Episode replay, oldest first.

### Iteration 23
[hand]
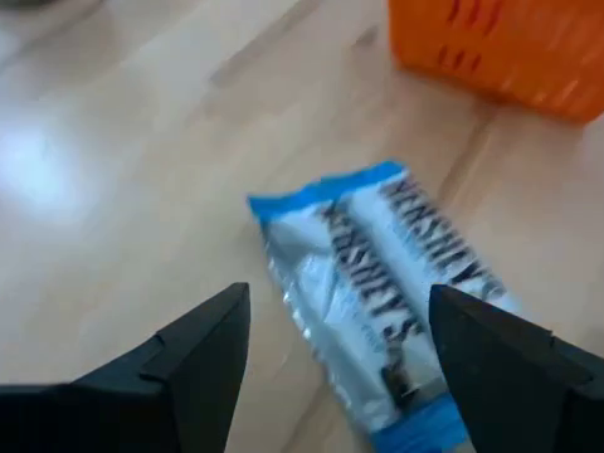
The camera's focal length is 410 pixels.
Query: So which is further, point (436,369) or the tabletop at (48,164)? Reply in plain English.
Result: The tabletop at (48,164) is more distant.
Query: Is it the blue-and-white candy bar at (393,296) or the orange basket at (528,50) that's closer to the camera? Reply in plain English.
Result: Closer: the blue-and-white candy bar

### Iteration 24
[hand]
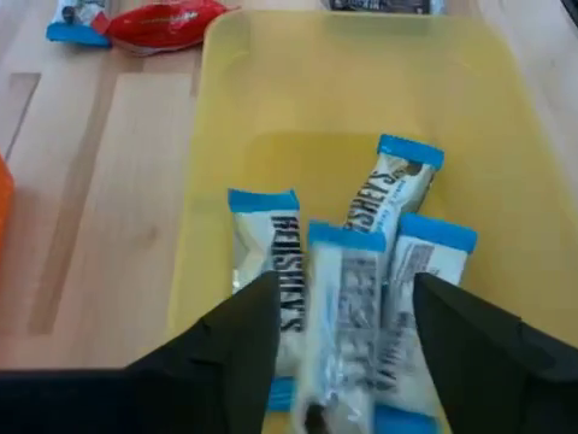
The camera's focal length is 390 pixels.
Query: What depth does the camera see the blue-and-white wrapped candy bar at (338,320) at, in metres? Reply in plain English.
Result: 0.15 metres or so.
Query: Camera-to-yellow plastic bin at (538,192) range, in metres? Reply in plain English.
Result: 0.14 metres.
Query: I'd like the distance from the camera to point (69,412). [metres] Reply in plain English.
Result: Somewhere near 0.04 metres.

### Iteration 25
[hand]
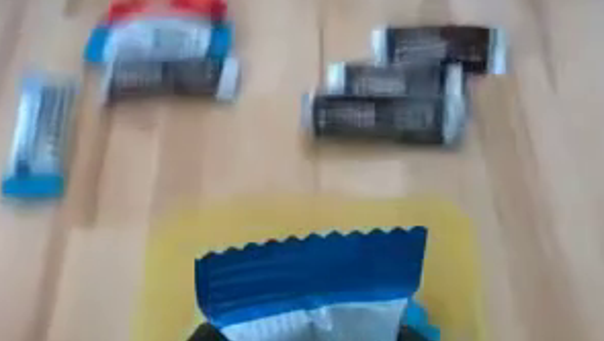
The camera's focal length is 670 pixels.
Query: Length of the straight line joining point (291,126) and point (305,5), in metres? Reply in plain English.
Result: Best guess: 0.11 metres.
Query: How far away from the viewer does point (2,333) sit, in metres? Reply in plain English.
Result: 0.31 metres, roughly.
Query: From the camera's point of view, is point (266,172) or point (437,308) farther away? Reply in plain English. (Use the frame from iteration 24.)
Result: Point (266,172) is deeper.
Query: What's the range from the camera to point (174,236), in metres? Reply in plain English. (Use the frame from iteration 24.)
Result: 0.19 metres or so.
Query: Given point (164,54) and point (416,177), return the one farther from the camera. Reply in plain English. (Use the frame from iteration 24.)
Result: Point (164,54) sits farther back.
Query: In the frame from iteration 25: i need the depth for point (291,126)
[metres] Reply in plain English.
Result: About 0.39 metres from the camera.
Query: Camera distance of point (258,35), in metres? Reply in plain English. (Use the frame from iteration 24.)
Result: About 0.17 metres from the camera.
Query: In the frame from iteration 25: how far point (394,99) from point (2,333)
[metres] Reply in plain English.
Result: I get 0.24 metres.
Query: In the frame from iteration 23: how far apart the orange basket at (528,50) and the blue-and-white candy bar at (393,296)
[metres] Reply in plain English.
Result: Best guess: 0.10 metres.
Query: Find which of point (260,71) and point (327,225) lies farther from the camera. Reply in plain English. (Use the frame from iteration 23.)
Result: Farther: point (260,71)
